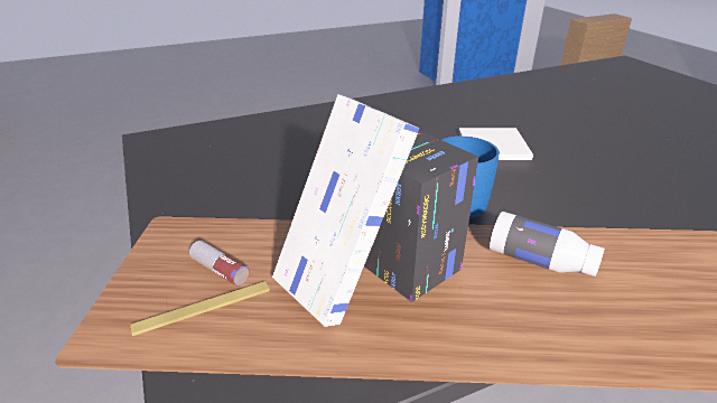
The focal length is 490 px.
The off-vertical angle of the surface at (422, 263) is 0 degrees.
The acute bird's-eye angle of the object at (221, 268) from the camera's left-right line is 37 degrees.
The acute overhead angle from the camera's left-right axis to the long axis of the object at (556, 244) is 31 degrees.
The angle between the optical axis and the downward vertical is 57 degrees.
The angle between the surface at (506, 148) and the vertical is 89 degrees.
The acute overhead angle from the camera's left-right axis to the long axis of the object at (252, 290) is 27 degrees.
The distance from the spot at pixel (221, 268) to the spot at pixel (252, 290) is 4.0 cm.
